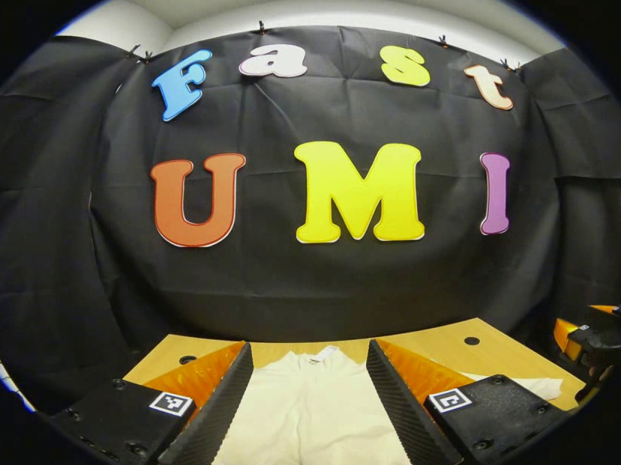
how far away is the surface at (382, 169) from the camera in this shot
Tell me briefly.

From where the picture was taken, the surface at (382, 169) is about 23.8 in away.

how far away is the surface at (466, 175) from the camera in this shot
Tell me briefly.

From where the picture was taken, the surface at (466, 175) is about 24.0 in away.

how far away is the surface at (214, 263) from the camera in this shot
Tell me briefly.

From where the picture was taken, the surface at (214, 263) is about 24.5 in away.

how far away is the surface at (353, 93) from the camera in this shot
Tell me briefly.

From where the picture was taken, the surface at (353, 93) is about 24.0 in away.

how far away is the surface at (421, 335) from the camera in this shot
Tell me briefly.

From where the picture was taken, the surface at (421, 335) is about 24.9 in away.

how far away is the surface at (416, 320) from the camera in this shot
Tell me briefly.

From where the picture was taken, the surface at (416, 320) is about 25.6 in away.

